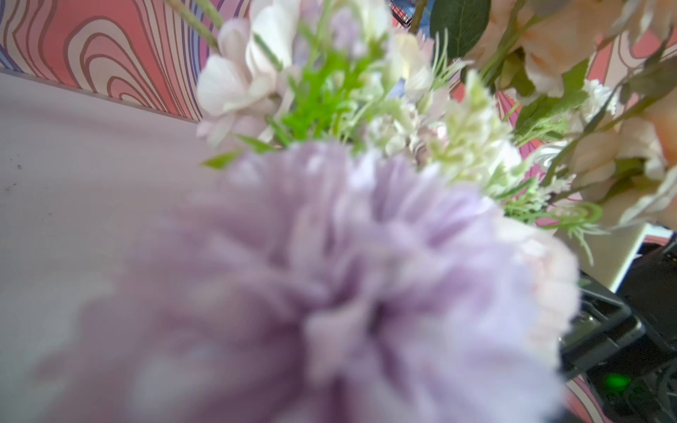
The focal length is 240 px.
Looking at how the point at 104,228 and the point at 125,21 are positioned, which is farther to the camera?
the point at 125,21

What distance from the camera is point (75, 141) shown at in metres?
0.322

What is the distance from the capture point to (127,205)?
1.017 feet

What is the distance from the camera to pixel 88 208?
0.927ft

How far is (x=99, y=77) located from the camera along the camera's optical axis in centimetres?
40.0

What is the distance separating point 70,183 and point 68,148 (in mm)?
60

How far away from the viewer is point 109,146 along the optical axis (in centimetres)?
34.6

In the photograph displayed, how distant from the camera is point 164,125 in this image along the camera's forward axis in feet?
1.425

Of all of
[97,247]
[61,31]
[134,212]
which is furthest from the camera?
[61,31]

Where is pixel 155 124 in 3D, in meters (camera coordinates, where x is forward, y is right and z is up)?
(0.425, -0.334, 0.140)

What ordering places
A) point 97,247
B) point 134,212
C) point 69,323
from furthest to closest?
point 134,212 → point 97,247 → point 69,323

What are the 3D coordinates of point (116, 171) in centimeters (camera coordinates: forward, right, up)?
(33.0, -31.5, 4.8)

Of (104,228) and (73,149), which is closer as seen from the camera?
(104,228)

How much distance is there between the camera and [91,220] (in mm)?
277

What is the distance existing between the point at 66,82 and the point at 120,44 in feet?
0.343

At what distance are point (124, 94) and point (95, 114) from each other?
9.0 cm

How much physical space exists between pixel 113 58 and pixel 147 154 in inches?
6.64

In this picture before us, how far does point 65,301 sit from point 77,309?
0.013m

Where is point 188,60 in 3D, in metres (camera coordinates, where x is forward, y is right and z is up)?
(0.444, -0.288, 0.259)

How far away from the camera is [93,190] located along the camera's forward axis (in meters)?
0.297

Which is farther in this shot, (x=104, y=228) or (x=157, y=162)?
(x=157, y=162)

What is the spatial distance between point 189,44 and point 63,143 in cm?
25.0

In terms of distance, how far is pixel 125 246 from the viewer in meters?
0.281
